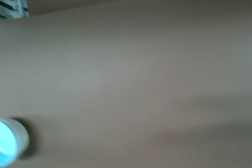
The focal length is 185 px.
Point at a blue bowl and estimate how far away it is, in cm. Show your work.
Pixel: (0, 141)
Opposite edges: (8, 118), (8, 165)
Span in the image = 165 − 118 = 47 px
Real span ≈ 11.5 cm
Depth = focal length × real span ÷ span in the image = 185 × 11.5 ÷ 47 = 45.3 cm
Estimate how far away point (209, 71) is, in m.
0.422
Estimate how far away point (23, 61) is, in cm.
47.2
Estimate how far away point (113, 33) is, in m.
0.435
